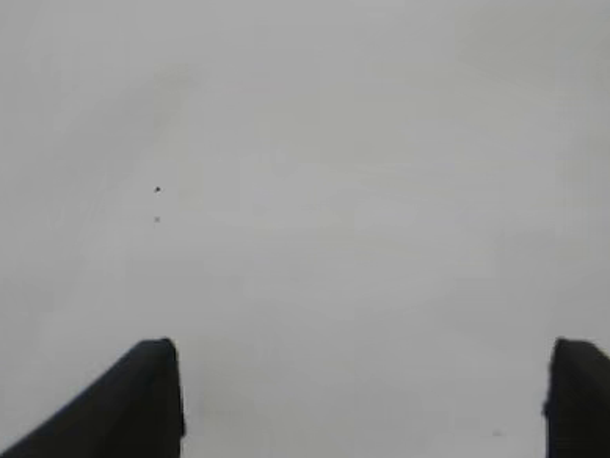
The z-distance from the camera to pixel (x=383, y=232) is 40.5 centimetres.
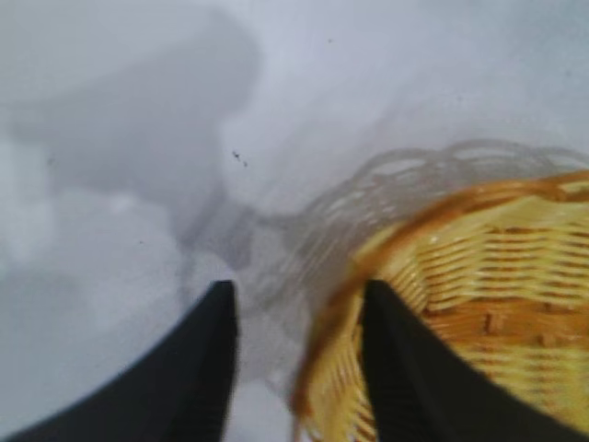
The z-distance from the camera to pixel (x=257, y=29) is 14.1 centimetres.
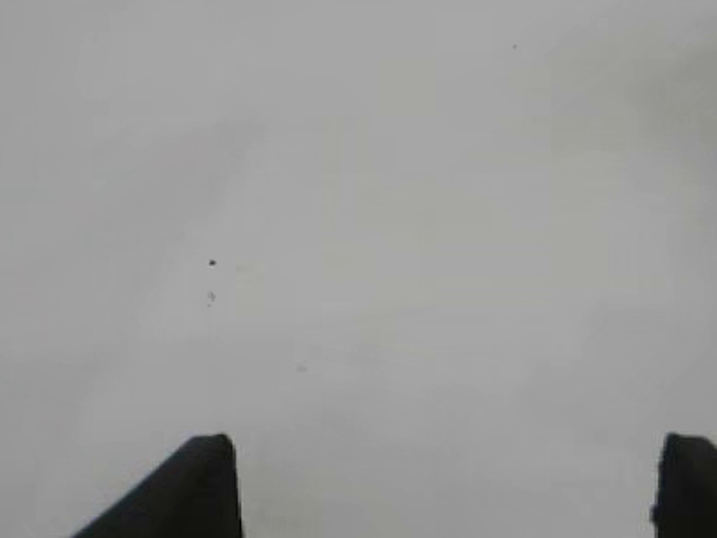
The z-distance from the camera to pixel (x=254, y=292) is 42.1 centimetres.
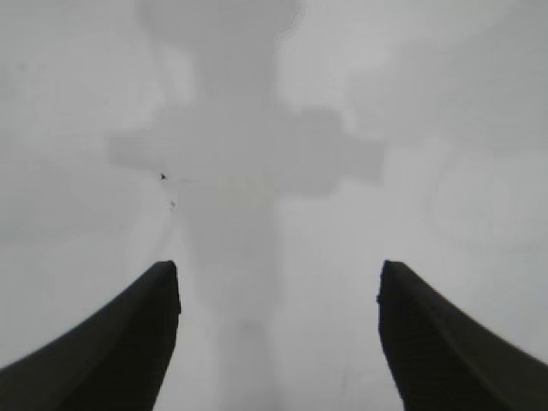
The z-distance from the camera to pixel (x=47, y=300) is 33.5 centimetres.
